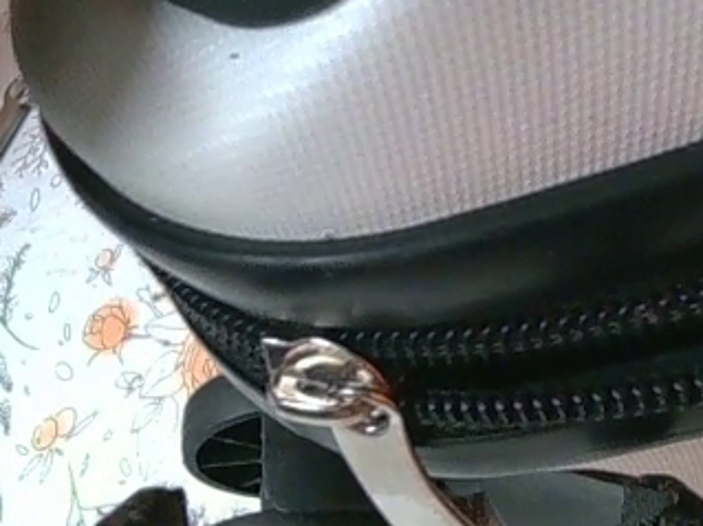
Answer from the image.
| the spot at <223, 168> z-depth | 71 millimeters |
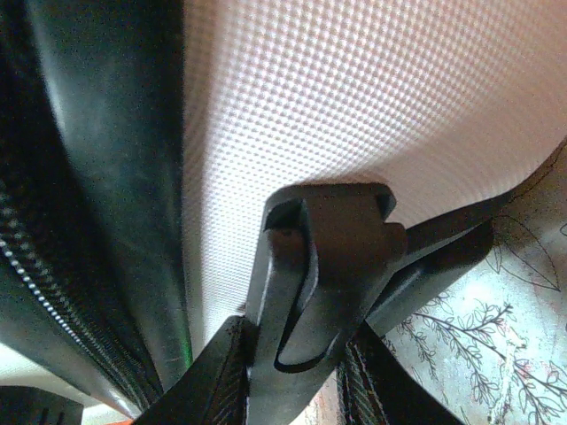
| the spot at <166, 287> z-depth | 82 millimeters |
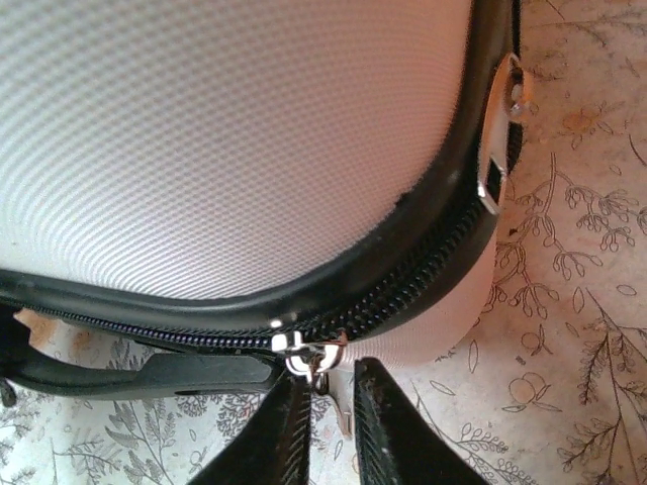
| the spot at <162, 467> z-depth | 189 millimeters |
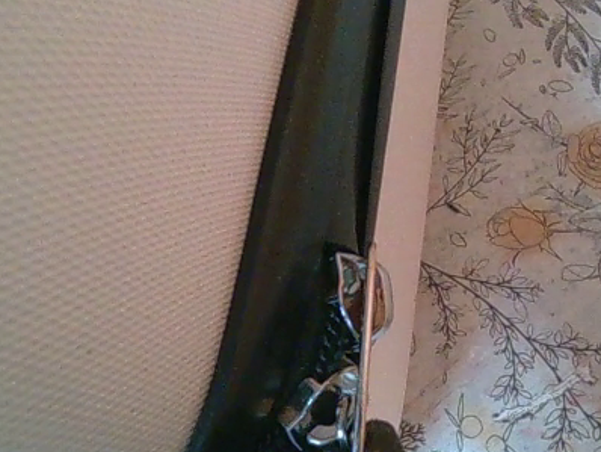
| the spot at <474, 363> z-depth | 179 millimeters |
